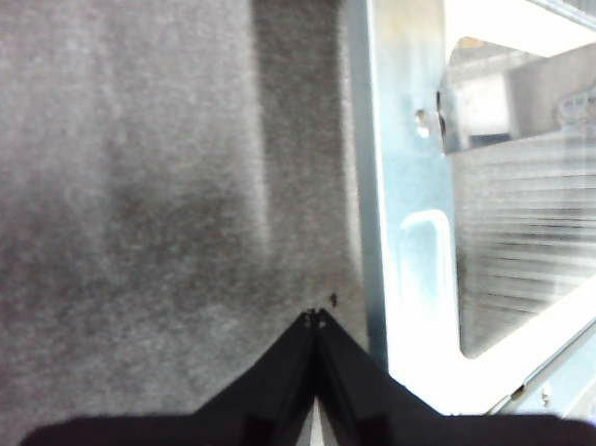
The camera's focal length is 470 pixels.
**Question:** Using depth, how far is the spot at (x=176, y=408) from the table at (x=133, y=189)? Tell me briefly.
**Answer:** roughly 0.057 m

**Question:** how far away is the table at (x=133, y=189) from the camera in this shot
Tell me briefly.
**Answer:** Close to 0.111 m.

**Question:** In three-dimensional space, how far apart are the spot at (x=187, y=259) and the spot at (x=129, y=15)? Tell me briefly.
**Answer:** ~0.058 m

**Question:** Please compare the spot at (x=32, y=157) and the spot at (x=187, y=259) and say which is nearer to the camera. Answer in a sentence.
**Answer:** That would be the spot at (x=32, y=157).

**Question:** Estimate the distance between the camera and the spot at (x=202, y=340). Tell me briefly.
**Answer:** Around 0.125 m.

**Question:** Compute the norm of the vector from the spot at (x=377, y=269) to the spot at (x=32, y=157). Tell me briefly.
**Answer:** approx 0.095 m

